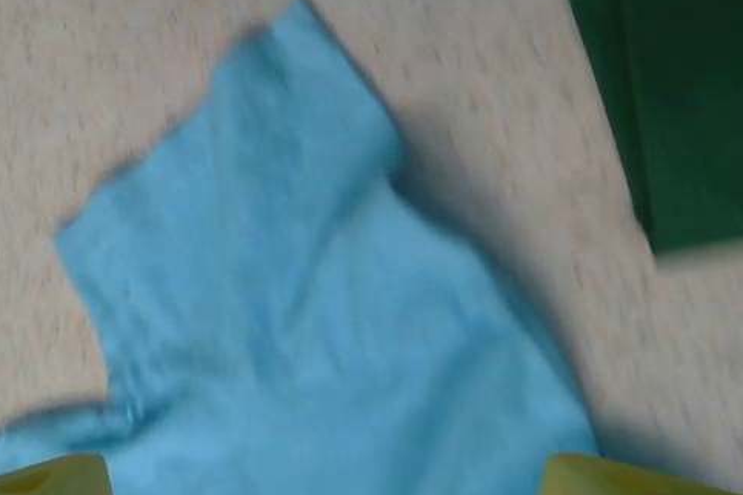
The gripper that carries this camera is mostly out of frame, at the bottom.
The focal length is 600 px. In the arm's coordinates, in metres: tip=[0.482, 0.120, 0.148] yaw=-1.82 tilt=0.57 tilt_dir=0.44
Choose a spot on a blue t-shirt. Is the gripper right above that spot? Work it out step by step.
Blue t-shirt: at (328, 392)
Going straight down, the gripper lands at: (460, 346)
Gap right in the image: about -0.052 m
Gap up in the image: about -0.022 m
Image right, in the arm's axes = (cos(yaw), sin(yaw)) = (cos(-1.82), sin(-1.82)) = (-0.247, -0.969)
Image up, in the arm's axes = (-sin(yaw), cos(yaw)) = (0.969, -0.247)
Move = gap right * image right + gap up * image up = -0.052 * (-0.247, -0.969) + (-0.022) * (0.969, -0.247) = (-0.008, 0.056) m
New position = tip + move = (0.482, 0.120) + (-0.008, 0.056) = (0.474, 0.176) m
Length of the move = sqrt((-0.008)^2 + 0.056^2) = 0.057 m
Lined up (within 0.02 m)? 0.057 >= 0.02, so no
